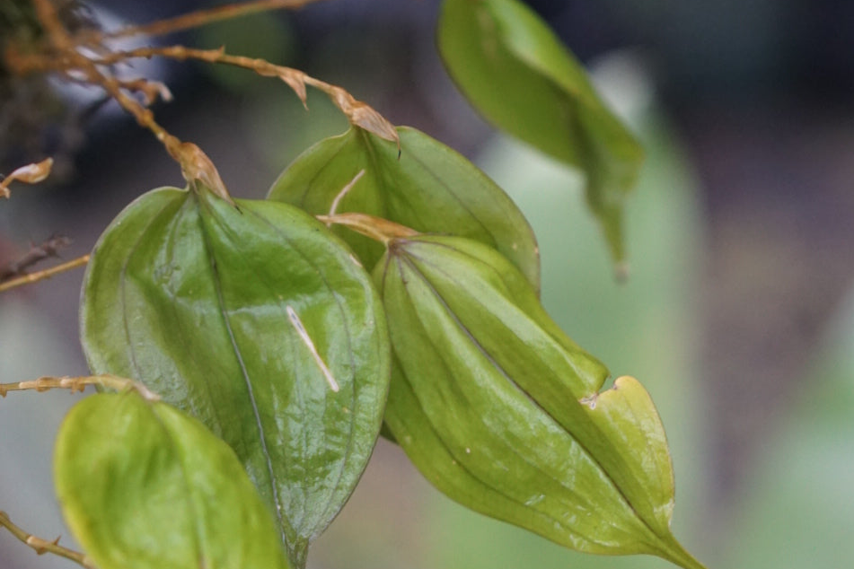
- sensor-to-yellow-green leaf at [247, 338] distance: 16.8 centimetres
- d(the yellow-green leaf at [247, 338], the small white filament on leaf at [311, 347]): 0.8 centimetres
